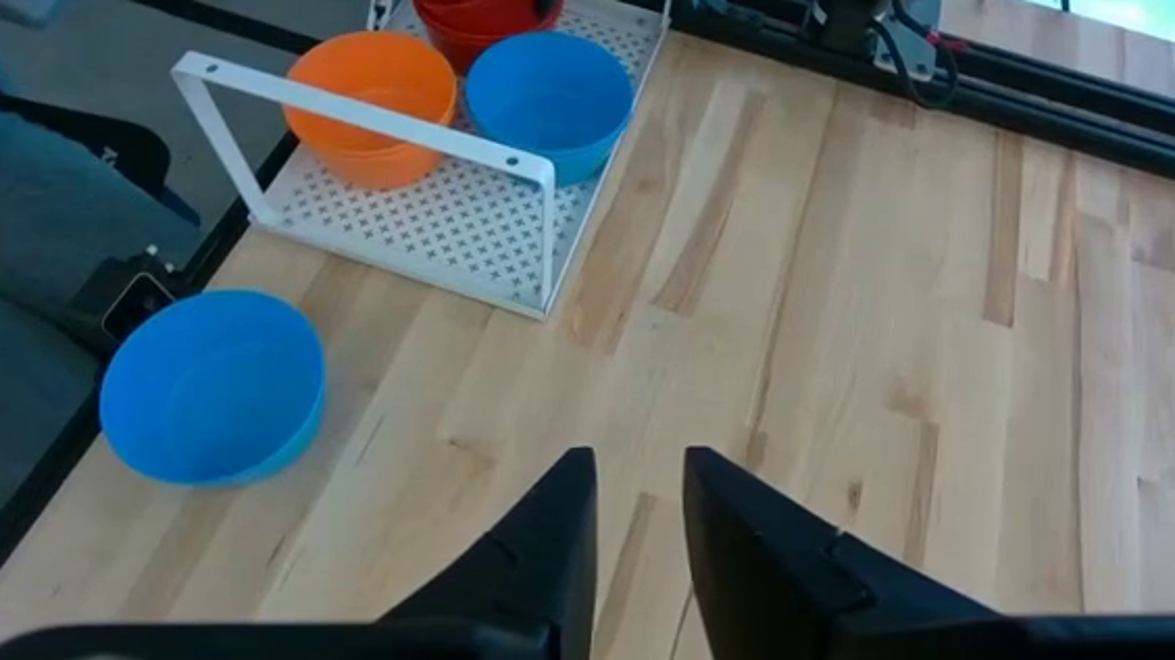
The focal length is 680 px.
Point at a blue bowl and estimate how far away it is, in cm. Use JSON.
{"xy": [211, 396], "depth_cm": 41.5}
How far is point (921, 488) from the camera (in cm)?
42.9
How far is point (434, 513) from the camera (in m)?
0.399
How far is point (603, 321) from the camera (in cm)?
46.5
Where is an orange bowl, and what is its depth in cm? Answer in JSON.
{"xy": [378, 67], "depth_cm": 50.1}
